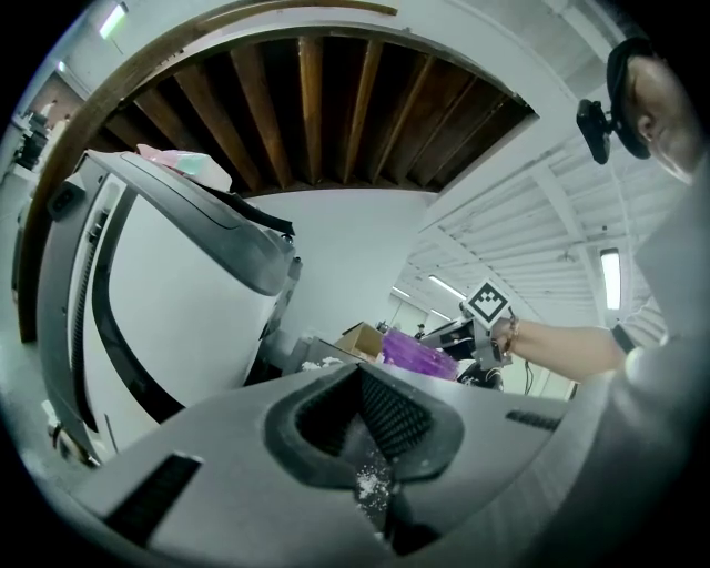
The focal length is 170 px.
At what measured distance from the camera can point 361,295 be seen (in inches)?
60.29

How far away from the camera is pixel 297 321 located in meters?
1.404

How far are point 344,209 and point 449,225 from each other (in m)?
1.661

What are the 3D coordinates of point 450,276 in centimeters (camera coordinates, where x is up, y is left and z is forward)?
(15.9, -221.4, 361.3)

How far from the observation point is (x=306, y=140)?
0.859 metres

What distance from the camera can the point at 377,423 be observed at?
8.1cm

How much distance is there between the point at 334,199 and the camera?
4.750 ft

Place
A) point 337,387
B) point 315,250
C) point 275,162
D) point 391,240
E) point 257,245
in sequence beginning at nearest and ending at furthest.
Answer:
point 337,387
point 257,245
point 275,162
point 315,250
point 391,240

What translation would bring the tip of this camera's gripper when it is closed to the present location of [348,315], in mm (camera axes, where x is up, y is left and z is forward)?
(-240, 76, 1395)

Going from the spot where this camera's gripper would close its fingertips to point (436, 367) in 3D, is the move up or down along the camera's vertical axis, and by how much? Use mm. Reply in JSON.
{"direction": "down", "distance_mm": 86}

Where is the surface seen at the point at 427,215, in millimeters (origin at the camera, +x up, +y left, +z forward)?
(850, -891, 1917)

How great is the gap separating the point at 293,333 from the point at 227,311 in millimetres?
1289

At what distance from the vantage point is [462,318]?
0.271 meters

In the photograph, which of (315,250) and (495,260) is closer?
(315,250)

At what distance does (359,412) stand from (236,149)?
1499mm

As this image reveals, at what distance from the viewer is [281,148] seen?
94.6 centimetres

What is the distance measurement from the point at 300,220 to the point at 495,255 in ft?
9.139

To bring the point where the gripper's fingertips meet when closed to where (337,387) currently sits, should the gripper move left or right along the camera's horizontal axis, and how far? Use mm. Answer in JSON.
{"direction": "left", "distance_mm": 18}

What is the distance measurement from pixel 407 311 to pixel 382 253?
4.452 meters

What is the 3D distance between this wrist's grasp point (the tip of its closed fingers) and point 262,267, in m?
0.256

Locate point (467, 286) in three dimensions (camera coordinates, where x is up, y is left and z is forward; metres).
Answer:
(-0.078, -2.674, 3.596)

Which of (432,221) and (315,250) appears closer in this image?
(315,250)

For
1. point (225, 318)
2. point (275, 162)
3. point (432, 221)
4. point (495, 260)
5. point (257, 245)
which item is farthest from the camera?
point (495, 260)

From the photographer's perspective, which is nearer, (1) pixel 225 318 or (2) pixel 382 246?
(1) pixel 225 318

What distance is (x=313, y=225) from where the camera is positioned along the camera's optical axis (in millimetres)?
1418

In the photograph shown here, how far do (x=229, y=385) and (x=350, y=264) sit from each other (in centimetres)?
131.2

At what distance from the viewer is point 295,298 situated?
1.391 metres
